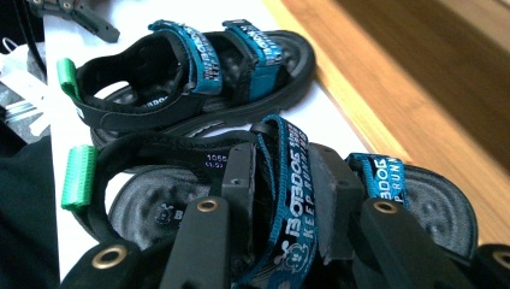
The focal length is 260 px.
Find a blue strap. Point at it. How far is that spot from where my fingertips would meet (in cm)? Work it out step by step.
Where the fingertips would meet: pixel (275, 159), depth ≈ 11.2 cm
Blue strap: pixel (206, 77), depth ≈ 15.6 cm
Forward = object depth - fingertip depth = 15.6 - 11.2 = 4.4 cm
Right of the fingertips ≈ -3.8 cm
Down from the fingertips ≈ -4.6 cm
Straight-line distance = sqrt(forward^2 + right^2 + down^2) = sqrt(4.4^2 + (-3.8)^2 + (-4.6)^2) = 7.4 cm
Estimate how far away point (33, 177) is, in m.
0.30
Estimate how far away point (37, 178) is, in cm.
30.1
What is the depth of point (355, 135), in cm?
21.0
